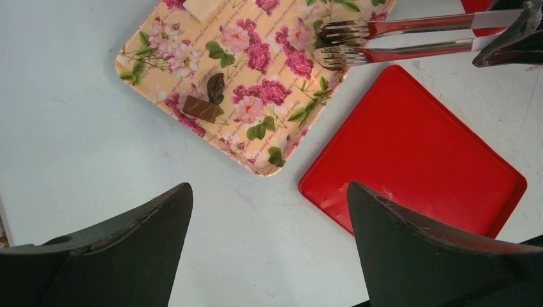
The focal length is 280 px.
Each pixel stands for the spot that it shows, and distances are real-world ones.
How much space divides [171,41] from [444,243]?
322 millimetres

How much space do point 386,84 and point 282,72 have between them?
0.435ft

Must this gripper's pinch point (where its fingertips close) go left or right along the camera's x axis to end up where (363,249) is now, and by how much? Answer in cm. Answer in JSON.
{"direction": "right", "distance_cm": 4.3}

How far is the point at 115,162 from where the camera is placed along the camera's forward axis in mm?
299

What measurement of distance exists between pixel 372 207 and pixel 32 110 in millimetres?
352

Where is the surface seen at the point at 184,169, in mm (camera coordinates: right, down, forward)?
(-100, 17, 309)

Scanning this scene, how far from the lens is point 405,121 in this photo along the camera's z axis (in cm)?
34.5

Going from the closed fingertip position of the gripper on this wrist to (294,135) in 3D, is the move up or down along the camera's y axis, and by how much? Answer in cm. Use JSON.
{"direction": "up", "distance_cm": 4.0}

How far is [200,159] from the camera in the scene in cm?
31.2

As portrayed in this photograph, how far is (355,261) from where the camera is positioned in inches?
13.18

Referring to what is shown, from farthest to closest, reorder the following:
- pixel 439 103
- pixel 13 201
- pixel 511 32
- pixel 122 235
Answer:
pixel 439 103 > pixel 13 201 > pixel 511 32 > pixel 122 235

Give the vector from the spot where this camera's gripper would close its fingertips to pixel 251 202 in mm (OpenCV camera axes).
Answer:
(-22, 38, 169)

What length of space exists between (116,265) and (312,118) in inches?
10.59

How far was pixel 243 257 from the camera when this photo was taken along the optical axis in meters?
0.316

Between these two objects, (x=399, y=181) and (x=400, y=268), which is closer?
(x=400, y=268)

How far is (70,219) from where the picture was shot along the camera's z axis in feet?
0.958

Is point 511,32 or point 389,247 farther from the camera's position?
point 511,32

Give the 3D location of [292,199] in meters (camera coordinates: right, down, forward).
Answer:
(0.023, 0.054, 0.325)

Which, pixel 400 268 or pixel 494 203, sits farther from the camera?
pixel 494 203

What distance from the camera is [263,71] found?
321 mm

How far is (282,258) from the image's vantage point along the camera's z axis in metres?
0.322

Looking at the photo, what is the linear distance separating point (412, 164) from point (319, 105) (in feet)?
0.462

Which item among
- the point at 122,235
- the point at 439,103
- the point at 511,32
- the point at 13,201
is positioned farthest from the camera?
the point at 439,103

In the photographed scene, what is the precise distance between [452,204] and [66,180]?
0.458 meters

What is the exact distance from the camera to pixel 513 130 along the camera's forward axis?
0.371 metres

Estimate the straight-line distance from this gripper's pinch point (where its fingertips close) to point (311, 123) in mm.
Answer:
178

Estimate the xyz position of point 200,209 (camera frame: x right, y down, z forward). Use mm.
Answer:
(-82, 62, 311)
